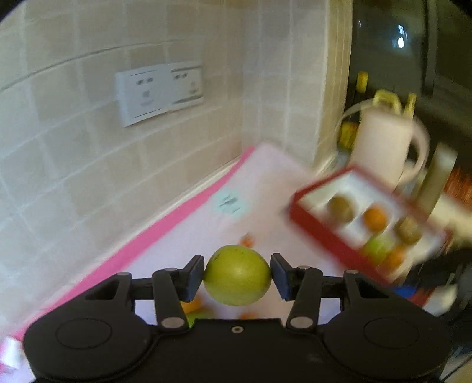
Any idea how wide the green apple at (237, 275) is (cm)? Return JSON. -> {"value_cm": 4.3}
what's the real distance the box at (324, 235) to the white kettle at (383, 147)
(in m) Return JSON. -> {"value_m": 0.291}
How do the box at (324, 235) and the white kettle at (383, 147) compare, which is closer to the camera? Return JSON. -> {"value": "box"}
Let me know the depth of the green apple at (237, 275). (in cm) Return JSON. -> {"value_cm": 12.7}
